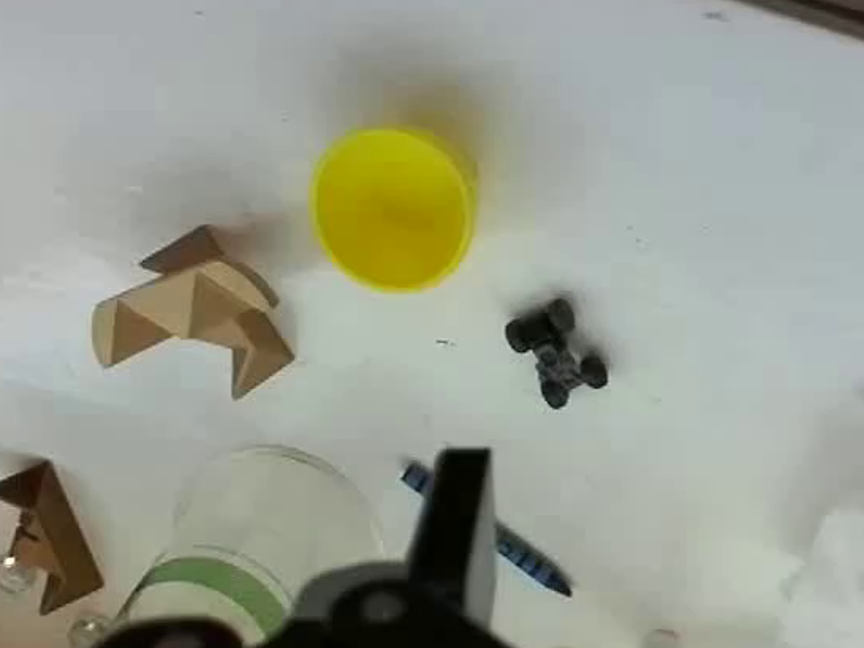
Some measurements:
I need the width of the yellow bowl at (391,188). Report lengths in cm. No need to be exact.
About 6 centimetres
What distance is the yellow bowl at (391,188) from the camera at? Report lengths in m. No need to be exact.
About 0.42 metres
